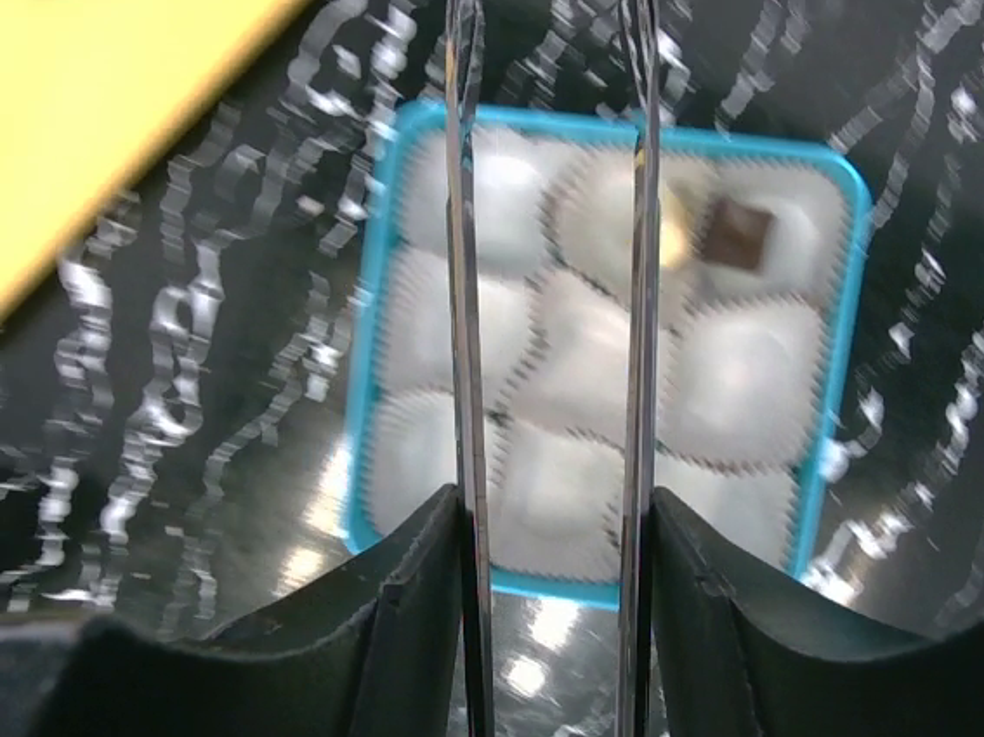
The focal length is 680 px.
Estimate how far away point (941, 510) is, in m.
0.308
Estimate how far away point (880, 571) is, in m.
0.312
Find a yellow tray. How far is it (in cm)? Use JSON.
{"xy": [110, 71], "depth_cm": 31.9}
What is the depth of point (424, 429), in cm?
30.6
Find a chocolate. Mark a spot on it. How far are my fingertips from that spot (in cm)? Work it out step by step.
Where the fingertips would meet: at (554, 501), depth ≈ 14.9 cm
Chocolate: at (738, 228), depth ≈ 28.3 cm
Ahead = object depth − fingertip depth = 28.3 − 14.9 = 13.4 cm
Right of the fingertips ≈ 7.5 cm
Down from the fingertips ≈ -9.7 cm
Distance = √(ahead² + right² + down²) = √(13.4² + 7.5² + (-9.7)²) = 18.2 cm
